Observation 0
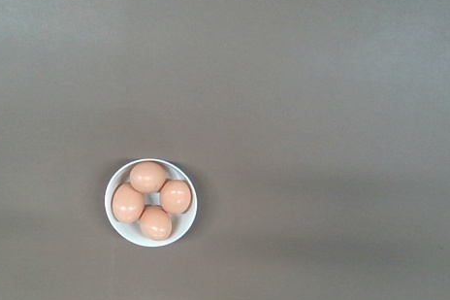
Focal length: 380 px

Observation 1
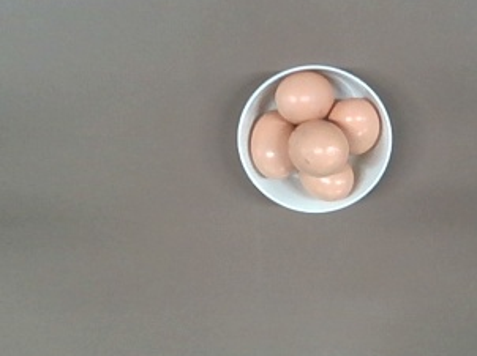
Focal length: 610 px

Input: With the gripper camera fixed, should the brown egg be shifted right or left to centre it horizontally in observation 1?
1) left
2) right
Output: 1
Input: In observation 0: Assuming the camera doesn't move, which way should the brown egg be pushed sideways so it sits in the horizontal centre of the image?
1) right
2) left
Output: 1
